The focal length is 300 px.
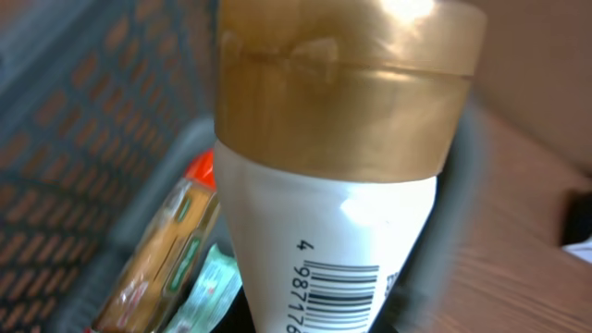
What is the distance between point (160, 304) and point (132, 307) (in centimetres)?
2.8

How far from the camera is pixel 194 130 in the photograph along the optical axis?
1.400 ft

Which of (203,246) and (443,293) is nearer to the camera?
(203,246)

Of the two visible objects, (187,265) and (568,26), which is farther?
(568,26)

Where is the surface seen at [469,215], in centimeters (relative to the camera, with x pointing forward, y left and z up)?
(51.3, -29.5, -8.2)

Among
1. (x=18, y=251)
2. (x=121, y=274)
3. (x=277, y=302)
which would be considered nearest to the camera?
(x=277, y=302)

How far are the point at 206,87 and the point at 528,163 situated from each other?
1.930 feet

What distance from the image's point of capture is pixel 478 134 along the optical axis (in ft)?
1.819

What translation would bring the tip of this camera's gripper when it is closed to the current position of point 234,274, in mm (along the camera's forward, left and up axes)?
(277, 78, -99)

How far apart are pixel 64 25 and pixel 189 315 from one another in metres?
0.312

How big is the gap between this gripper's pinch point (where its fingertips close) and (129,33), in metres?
0.241

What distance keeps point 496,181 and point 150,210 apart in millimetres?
572

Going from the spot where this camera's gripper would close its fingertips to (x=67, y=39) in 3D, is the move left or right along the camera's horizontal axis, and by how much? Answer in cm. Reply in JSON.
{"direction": "left", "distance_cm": 15.0}

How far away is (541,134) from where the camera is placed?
1.849 ft

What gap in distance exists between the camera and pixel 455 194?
20.32 inches

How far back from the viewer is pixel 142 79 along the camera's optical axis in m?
0.281

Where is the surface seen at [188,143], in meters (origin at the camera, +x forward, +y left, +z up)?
(0.421, 0.154, 0.033)

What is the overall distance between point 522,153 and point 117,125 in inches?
25.98

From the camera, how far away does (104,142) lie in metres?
0.278

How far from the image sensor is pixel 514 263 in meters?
0.507

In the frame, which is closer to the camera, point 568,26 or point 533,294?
point 568,26

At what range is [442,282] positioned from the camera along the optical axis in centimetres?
47.6

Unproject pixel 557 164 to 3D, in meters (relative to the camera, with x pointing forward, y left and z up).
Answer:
(0.573, -0.500, 0.006)

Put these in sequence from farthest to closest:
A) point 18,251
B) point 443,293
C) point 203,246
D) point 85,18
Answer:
point 443,293
point 203,246
point 18,251
point 85,18

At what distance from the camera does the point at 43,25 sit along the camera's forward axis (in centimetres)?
17.9

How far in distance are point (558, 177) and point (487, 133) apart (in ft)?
0.534

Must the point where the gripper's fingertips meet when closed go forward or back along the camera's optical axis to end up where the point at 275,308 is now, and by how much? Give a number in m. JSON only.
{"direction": "back", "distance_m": 0.032}
